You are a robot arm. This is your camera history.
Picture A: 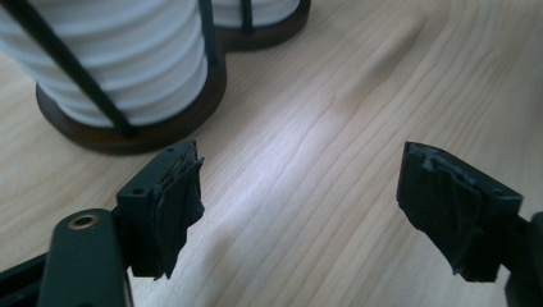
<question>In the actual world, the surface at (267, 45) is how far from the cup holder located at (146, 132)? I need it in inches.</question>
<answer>4.1</answer>
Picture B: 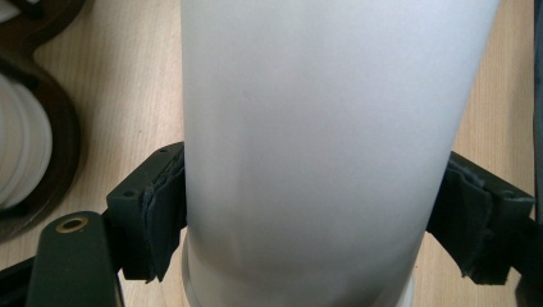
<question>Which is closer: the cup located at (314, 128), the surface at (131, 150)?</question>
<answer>cup located at (314, 128)</answer>
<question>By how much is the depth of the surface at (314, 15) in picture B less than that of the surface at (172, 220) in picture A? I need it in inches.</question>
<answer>1.1</answer>
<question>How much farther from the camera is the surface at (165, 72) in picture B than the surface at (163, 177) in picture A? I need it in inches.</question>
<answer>3.7</answer>
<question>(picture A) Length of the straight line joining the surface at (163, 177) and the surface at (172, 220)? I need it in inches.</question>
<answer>0.5</answer>
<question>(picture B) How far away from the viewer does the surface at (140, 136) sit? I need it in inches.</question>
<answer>6.2</answer>
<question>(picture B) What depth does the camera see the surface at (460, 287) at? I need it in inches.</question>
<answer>7.2</answer>
